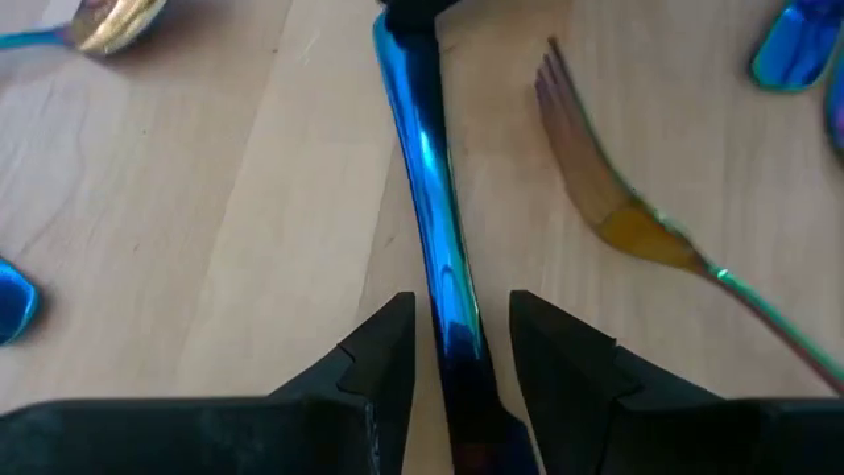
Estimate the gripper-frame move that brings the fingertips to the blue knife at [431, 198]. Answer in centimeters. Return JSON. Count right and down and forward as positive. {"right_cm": -0.8, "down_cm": -2.7, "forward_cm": 1.6}
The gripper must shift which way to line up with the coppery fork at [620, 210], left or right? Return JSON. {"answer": "right"}
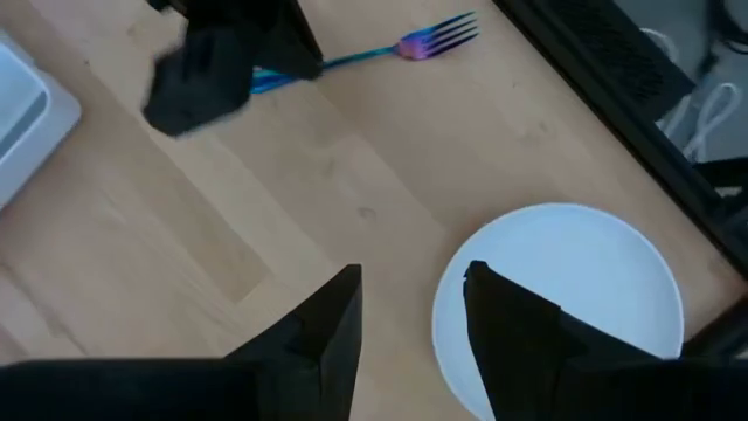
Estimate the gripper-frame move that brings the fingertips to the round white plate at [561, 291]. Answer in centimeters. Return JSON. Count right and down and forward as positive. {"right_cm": 14.7, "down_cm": 11.8, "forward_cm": 17.9}
